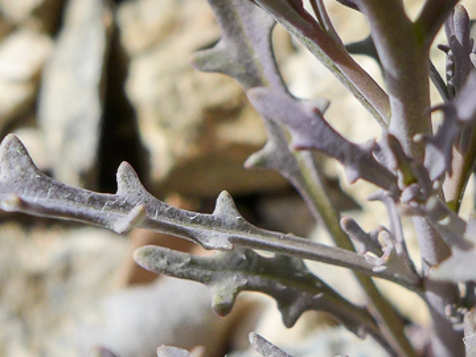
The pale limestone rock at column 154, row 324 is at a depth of 4 inches.
